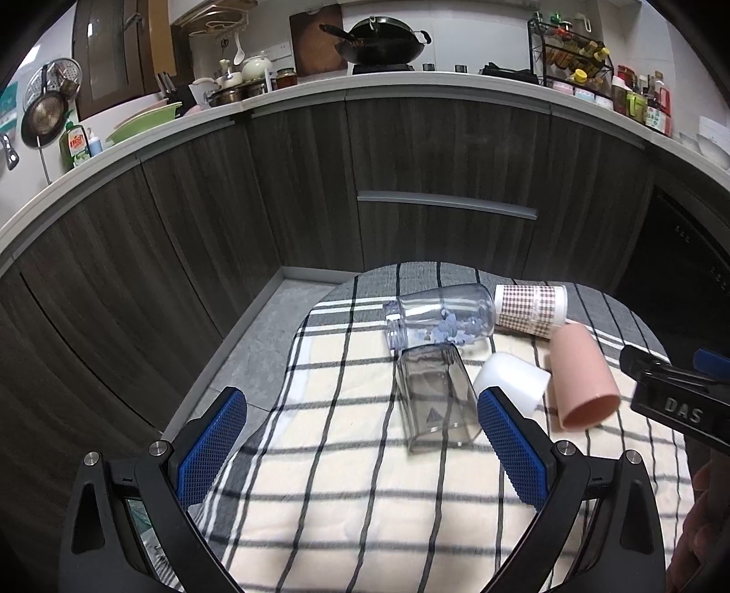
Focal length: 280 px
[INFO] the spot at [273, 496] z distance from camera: 22 centimetres
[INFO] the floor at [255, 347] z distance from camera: 103 centimetres
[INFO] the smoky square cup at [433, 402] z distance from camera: 28 centimetres
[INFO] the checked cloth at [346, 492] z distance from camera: 22 centimetres
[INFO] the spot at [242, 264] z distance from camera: 97 centimetres
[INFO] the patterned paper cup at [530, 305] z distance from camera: 29 centimetres
